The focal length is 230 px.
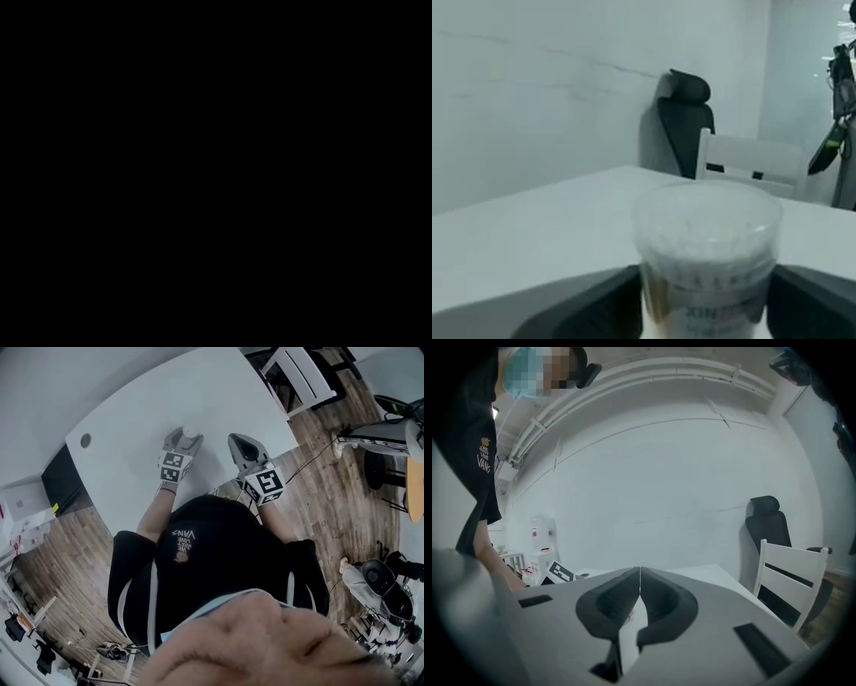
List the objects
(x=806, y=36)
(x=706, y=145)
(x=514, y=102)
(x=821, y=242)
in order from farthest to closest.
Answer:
(x=806, y=36) → (x=706, y=145) → (x=514, y=102) → (x=821, y=242)

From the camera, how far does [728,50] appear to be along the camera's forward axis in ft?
5.677

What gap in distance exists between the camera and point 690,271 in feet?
0.218

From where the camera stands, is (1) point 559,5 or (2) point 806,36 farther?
(2) point 806,36

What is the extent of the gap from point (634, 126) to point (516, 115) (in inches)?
20.32

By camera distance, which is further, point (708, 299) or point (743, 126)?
point (743, 126)

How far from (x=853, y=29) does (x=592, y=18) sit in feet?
7.876

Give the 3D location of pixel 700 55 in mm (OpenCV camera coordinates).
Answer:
(348, -761, 1367)

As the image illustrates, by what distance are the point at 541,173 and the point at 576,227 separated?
469 mm

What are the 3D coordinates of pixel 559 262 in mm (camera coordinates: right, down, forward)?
(-92, 99, 242)

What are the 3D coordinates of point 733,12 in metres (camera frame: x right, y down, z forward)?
(0.754, -1.451, 1.698)

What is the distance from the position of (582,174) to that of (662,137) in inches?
20.71

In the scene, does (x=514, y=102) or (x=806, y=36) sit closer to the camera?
(x=514, y=102)

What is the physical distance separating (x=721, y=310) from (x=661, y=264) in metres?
0.027

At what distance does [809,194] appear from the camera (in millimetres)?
1869

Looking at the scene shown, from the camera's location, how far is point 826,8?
57.47 inches

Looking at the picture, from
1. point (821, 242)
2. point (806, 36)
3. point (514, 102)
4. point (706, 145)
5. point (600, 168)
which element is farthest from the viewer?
point (806, 36)

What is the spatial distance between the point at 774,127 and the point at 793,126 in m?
0.193

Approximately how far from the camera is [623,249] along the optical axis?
0.880 feet

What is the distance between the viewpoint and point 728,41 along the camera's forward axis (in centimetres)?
169.2

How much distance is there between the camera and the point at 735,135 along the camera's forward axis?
90.46 inches

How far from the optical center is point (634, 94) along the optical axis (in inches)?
38.49

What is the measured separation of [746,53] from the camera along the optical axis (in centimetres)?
205.8
